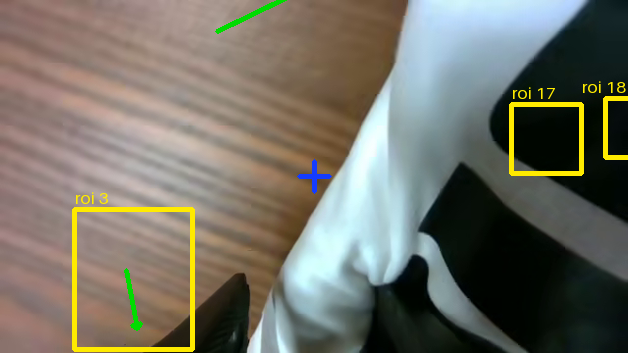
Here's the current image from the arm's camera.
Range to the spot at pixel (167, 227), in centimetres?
Roughly 11.1 cm
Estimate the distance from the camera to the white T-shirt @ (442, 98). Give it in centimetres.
Roughly 7.8 cm
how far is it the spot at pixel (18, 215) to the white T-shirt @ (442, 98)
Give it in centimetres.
Roughly 15.2 cm
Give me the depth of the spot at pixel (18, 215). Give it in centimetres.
Roughly 11.8 cm
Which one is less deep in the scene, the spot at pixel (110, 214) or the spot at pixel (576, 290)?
The spot at pixel (576, 290)
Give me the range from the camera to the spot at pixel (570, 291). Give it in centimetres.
Roughly 7.9 cm
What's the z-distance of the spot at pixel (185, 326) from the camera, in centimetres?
Roughly 6.3 cm
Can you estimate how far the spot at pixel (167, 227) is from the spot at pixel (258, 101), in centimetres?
Roughly 5.8 cm
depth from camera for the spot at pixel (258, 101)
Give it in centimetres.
Roughly 8.9 cm
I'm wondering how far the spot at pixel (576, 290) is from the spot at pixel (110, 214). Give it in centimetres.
Roughly 14.3 cm
